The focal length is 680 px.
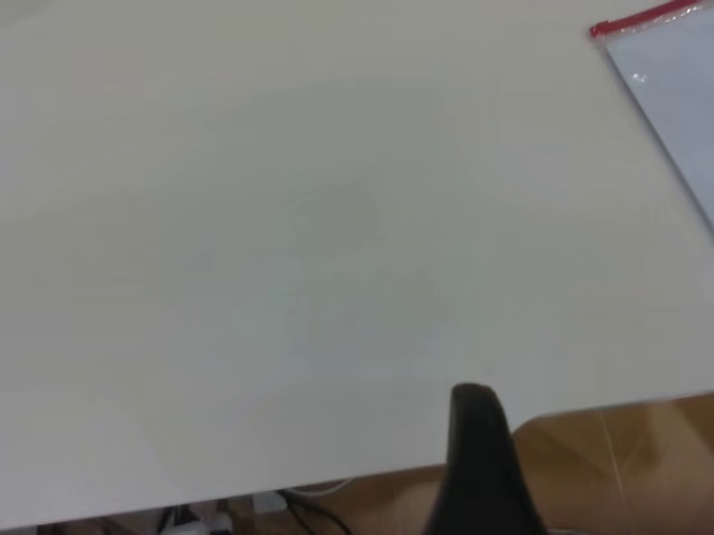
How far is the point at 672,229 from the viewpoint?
1.810 ft

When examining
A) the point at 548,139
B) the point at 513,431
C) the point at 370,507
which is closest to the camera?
the point at 513,431

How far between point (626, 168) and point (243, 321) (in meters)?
0.336

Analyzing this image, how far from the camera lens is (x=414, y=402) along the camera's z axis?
1.665 ft

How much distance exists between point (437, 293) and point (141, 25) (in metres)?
0.366

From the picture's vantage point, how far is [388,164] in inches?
22.62

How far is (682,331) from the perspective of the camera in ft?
1.719

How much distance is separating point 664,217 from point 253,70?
368 mm

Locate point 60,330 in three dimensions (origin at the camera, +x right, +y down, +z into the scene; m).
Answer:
(-0.234, 0.042, 0.531)

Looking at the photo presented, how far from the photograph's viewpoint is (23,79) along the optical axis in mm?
609

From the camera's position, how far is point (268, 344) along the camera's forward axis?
52.4cm

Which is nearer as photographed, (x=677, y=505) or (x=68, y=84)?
(x=68, y=84)

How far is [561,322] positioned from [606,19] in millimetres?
287

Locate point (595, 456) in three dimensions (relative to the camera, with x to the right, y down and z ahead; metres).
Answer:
(0.420, 0.331, 1.257)

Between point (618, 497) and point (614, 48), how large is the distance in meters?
0.900

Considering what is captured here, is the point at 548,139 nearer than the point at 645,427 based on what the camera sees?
Yes

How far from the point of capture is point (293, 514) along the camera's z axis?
47.40 inches

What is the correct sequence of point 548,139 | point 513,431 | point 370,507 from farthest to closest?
1. point 370,507
2. point 548,139
3. point 513,431

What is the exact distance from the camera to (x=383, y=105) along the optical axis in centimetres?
59.3

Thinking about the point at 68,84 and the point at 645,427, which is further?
the point at 645,427

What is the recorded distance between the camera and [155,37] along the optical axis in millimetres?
621

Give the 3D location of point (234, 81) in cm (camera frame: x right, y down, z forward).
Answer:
(-11.4, -17.1, 60.4)

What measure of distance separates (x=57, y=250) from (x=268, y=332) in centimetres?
18.6
